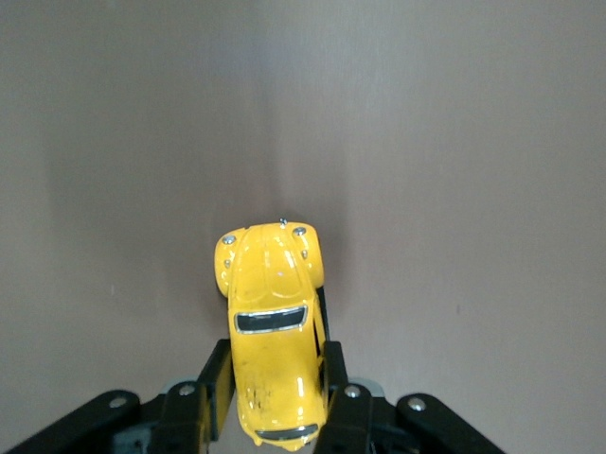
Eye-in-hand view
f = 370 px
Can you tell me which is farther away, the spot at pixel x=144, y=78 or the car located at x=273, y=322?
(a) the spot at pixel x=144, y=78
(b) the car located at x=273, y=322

(a) the spot at pixel x=144, y=78

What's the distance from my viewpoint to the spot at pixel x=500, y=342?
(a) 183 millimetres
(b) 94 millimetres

(a) 183 millimetres

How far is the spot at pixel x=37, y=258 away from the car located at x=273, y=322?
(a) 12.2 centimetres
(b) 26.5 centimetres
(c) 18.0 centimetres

(a) 12.2 centimetres

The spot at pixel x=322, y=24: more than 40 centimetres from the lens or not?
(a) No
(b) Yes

(a) No

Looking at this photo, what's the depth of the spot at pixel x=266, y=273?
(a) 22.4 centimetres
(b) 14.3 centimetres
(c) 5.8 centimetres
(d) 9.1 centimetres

(b) 14.3 centimetres

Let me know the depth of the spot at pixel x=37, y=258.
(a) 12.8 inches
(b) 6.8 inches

(b) 6.8 inches

